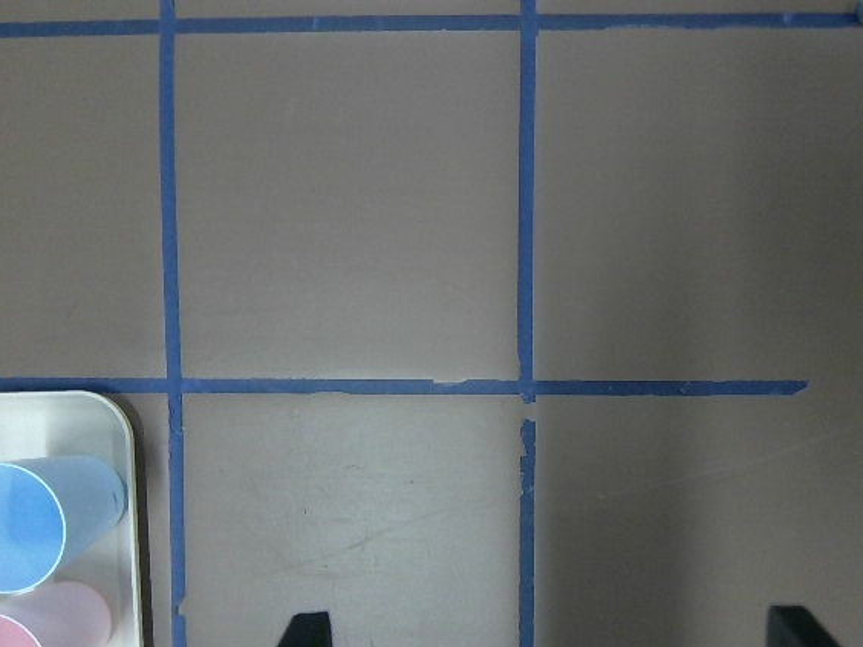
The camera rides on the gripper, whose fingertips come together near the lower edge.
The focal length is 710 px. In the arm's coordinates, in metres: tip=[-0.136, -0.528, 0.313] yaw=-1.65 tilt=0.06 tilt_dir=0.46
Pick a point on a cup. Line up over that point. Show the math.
Cup: at (60, 503)
Going straight down, the gripper lands at: (525, 430)
Error right in the picture ~ -0.273 m
Error up in the picture ~ -0.031 m
Picture right, in the arm's axes = (cos(yaw), sin(yaw)) = (cos(-1.65), sin(-1.65)) = (-0.079, -0.997)
Picture up, in the arm's axes = (-sin(yaw), cos(yaw)) = (0.997, -0.079)
Move = error right * picture right + error up * picture up = -0.273 * (-0.079, -0.997) + (-0.031) * (0.997, -0.079) = (-0.009, 0.275) m
Goal = tip + move = (-0.136, -0.528) + (-0.009, 0.275) = (-0.145, -0.253) m
Distance to move = sqrt((-0.009)**2 + 0.275**2) = 0.275 m
Already lined up (within 0.02 m)? 0.275 >= 0.02, so no
